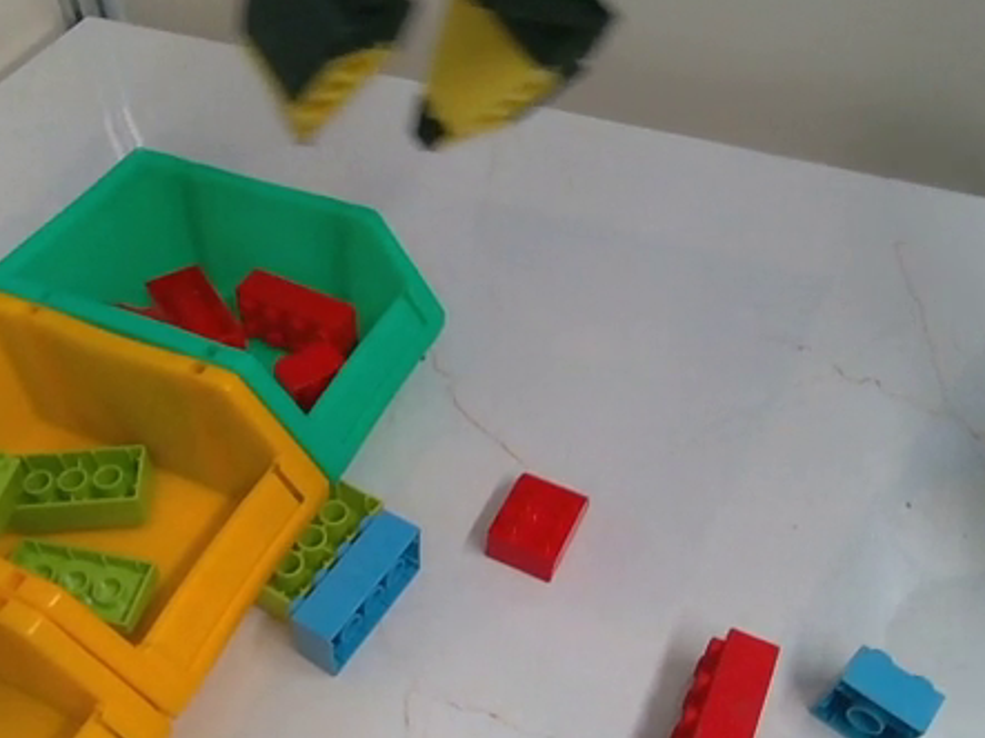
the small blue brick at (x=330, y=621) max extent - 0.067 m.
nearer item, the small blue brick at (x=330, y=621) vs the end yellow bin at (x=14, y=376) - The small blue brick.
distance between the small blue brick at (x=330, y=621) and the end yellow bin at (x=14, y=376) - 0.201 m.
